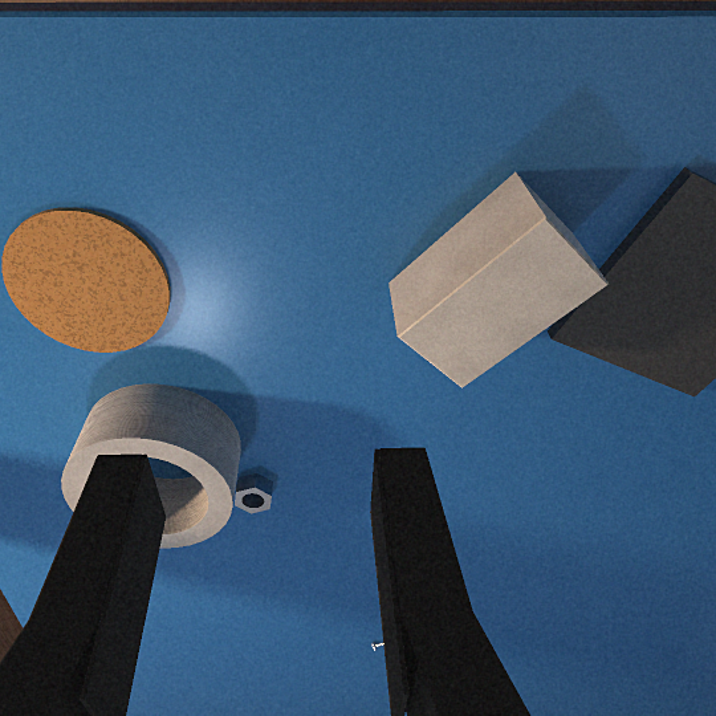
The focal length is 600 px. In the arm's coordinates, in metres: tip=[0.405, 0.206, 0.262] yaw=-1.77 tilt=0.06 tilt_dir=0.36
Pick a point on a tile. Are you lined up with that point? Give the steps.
Tile: pixel (686, 288)
Spot straight below the gripper: (301, 126)
Error right in the picture ≈ 0.203 m
Error up in the picture ≈ -0.087 m
Picture right, in the arm's axes = (cos(yaw), sin(yaw)) = (cos(-1.77), sin(-1.77)) = (-0.198, -0.980)
Picture up, in the arm's axes = (-sin(yaw), cos(yaw)) = (0.980, -0.198)
Move = error right × picture right + error up × picture up = 0.203 × (-0.198, -0.980) + (-0.087) × (0.980, -0.198) = (-0.125, -0.182) m
New position = tip + move = (0.405, 0.206) + (-0.125, -0.182) = (0.280, 0.024) m
Length of the move = √((-0.125)² + (-0.182)²) = 0.221 m
Lined up (within 0.02 m)? 0.221 ≥ 0.02, so no
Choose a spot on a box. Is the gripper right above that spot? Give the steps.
Box: pixel (492, 283)
Spot straight below the gripper: (301, 126)
Error right in the picture ≈ 0.087 m
Error up in the picture ≈ -0.055 m
Picture right, in the arm's axes = (cos(yaw), sin(yaw)) = (cos(-1.77), sin(-1.77)) = (-0.198, -0.980)
Picture up, in the arm's axes = (-sin(yaw), cos(yaw)) = (0.980, -0.198)
Move = error right × picture right + error up × picture up = 0.087 × (-0.198, -0.980) + (-0.055) × (0.980, -0.198) = (-0.071, -0.074) m
New position = tip + move = (0.405, 0.206) + (-0.071, -0.074) = (0.334, 0.132) m
Length of the move = √((-0.071)² + (-0.074)²) = 0.103 m
Lined up (within 0.02 m)? 0.103 ≥ 0.02, so no
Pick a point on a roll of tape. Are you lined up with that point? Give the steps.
Roll of tape: pixel (171, 438)
Spot straight below the gripper: (301, 126)
Error right in the picture ≈ -0.080 m
Error up in the picture ≈ -0.163 m
Picture right, in the arm's axes = (cos(yaw), sin(yaw)) = (cos(-1.77), sin(-1.77)) = (-0.198, -0.980)
Picture up, in the arm's axes = (-sin(yaw), cos(yaw)) = (0.980, -0.198)
Move = error right × picture right + error up × picture up = -0.080 × (-0.198, -0.980) + (-0.163) × (0.980, -0.198) = (-0.144, 0.111) m
New position = tip + move = (0.405, 0.206) + (-0.144, 0.111) = (0.261, 0.317) m
Length of the move = √((-0.144)² + 0.111²) = 0.182 m
Lined up (within 0.02 m)? 0.182 ≥ 0.02, so no
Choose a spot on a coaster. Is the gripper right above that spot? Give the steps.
Coaster: pixel (86, 280)
Spot straight below the gripper: (301, 126)
Error right in the picture ≈ -0.122 m
Error up in the picture ≈ -0.080 m
Picture right, in the arm's axes = (cos(yaw), sin(yaw)) = (cos(-1.77), sin(-1.77)) = (-0.198, -0.980)
Picture up, in the arm's axes = (-sin(yaw), cos(yaw)) = (0.980, -0.198)
Move = error right × picture right + error up × picture up = -0.122 × (-0.198, -0.980) + (-0.080) × (0.980, -0.198) = (-0.054, 0.135) m
New position = tip + move = (0.405, 0.206) + (-0.054, 0.135) = (0.351, 0.341) m
Length of the move = √((-0.054)² + 0.135²) = 0.145 m
Lined up (within 0.02 m)? 0.145 ≥ 0.02, so no
